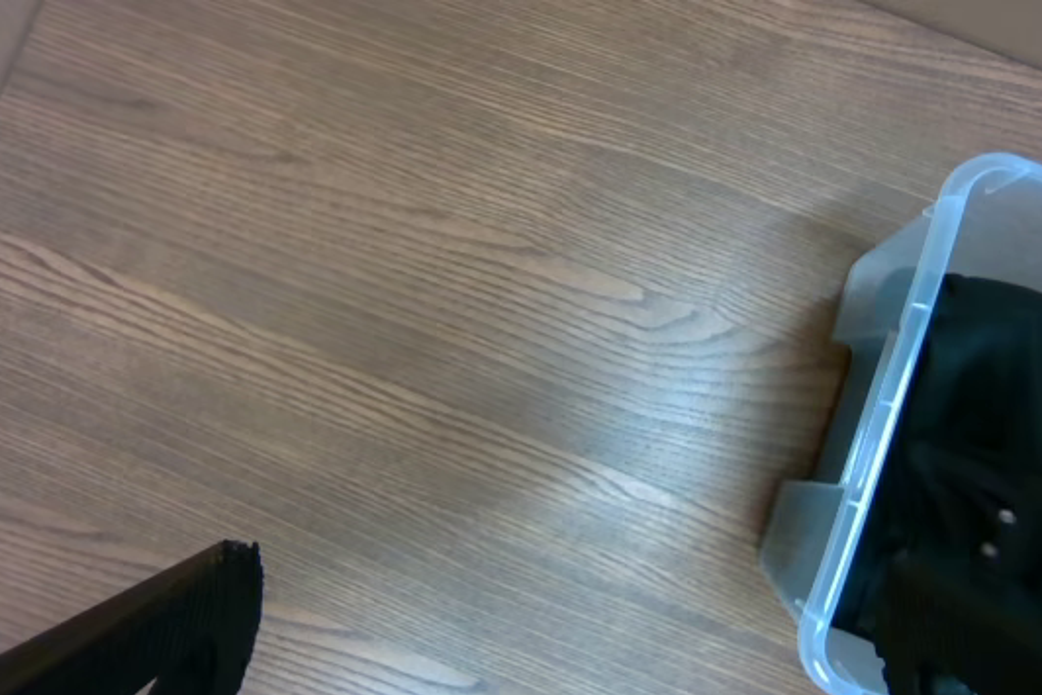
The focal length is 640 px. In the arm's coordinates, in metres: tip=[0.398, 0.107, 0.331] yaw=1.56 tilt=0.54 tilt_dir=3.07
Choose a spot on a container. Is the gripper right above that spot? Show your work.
Container: pixel (1029, 228)
Going straight down, the gripper lands at: (544, 445)
Offset right in the picture: about 0.266 m
Offset up in the picture: about 0.129 m
Picture right, in the arm's axes = (cos(yaw), sin(yaw)) = (cos(1.56), sin(1.56)) = (0.011, 1.000)
Picture up, in the arm's axes = (-sin(yaw), cos(yaw)) = (-1.000, 0.011)
Move = offset right * picture right + offset up * picture up = 0.266 * (0.011, 1.000) + 0.129 * (-1.000, 0.011) = (-0.126, 0.267) m
Target = tip + move = (0.398, 0.107) + (-0.126, 0.267) = (0.272, 0.374) m
Distance to move = sqrt((-0.126)^2 + 0.267^2) = 0.295 m
Lined up (within 0.02 m)? 0.295 >= 0.02, so no
